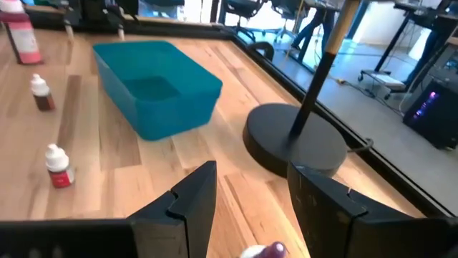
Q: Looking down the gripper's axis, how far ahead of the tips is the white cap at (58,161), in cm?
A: Roughly 9 cm.
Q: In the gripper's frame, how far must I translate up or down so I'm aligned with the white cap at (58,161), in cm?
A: It's 5 cm down in the gripper's frame.
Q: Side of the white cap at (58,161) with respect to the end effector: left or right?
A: It's left for the white cap at (58,161).
